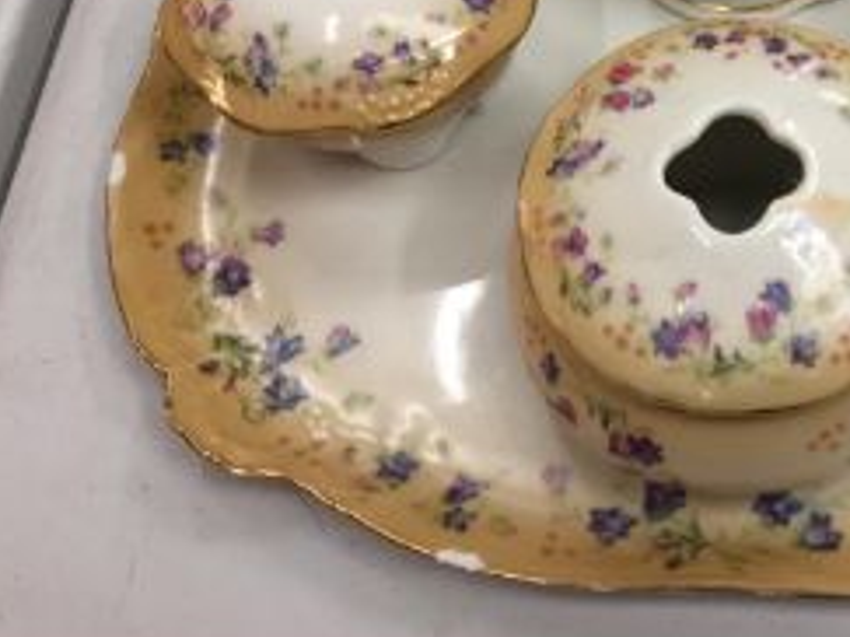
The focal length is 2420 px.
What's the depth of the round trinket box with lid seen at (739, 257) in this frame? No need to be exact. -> 49 cm
